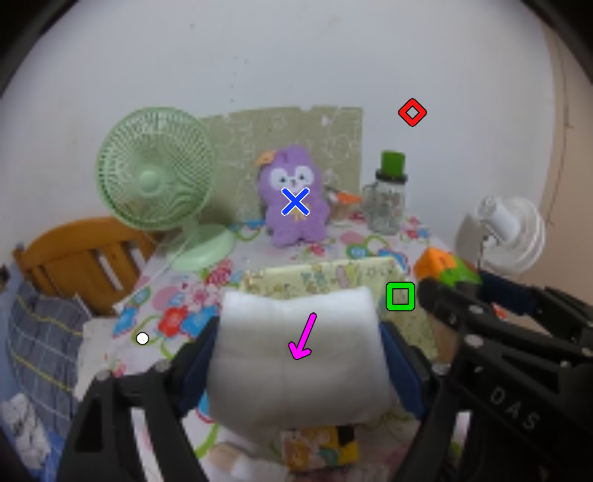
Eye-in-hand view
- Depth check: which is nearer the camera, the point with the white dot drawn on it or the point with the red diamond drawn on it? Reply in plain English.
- It's the point with the white dot drawn on it.
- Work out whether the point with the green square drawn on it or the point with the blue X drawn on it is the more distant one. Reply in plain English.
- Probably the point with the blue X drawn on it.
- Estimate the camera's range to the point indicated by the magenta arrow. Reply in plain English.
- The point indicated by the magenta arrow sits about 9.5 cm away.
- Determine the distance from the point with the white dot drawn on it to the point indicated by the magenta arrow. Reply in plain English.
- The distance is about 34.2 cm.
